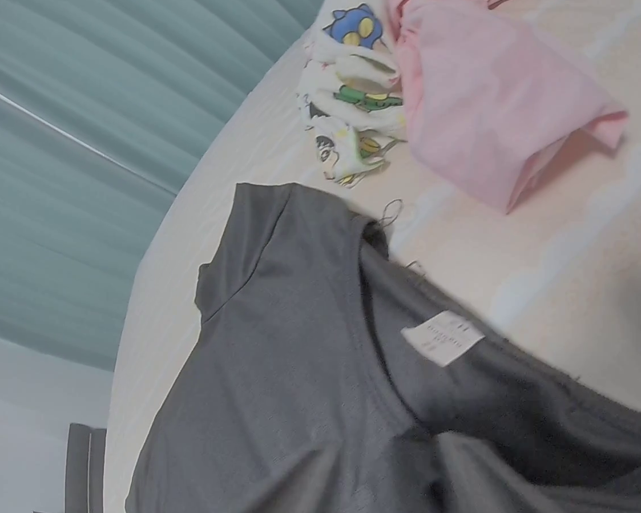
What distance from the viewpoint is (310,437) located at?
0.488 feet

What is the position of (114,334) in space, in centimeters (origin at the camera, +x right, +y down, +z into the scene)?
(-147.4, 49.9, 188.1)

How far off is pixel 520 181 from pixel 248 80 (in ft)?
4.81

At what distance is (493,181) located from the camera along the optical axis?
0.11 m

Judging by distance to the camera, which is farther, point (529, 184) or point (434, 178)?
point (434, 178)

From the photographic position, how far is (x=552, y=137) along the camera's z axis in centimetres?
8.5

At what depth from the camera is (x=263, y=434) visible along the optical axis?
0.18 metres

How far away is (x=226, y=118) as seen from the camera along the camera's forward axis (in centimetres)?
135.0

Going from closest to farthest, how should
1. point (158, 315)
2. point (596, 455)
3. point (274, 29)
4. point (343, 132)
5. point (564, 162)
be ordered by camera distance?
point (596, 455)
point (564, 162)
point (343, 132)
point (158, 315)
point (274, 29)

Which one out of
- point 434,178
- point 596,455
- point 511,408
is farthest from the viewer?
point 434,178

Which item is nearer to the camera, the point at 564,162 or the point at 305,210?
the point at 564,162

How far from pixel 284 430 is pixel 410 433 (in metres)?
0.09

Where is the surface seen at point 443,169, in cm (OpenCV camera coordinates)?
(5.9, -4.4, 13.5)

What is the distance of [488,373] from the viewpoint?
93mm

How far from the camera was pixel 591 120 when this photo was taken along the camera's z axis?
0.259ft

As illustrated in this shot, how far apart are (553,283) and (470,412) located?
0.06 m

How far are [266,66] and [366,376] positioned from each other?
148.3cm

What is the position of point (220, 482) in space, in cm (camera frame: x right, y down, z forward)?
(-8.4, 16.6, 18.6)

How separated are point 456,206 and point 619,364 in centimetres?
10.9

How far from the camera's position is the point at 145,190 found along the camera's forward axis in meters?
1.43

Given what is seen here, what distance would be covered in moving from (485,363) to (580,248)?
6.3cm

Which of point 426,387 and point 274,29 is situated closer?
point 426,387

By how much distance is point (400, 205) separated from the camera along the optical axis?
0.18m
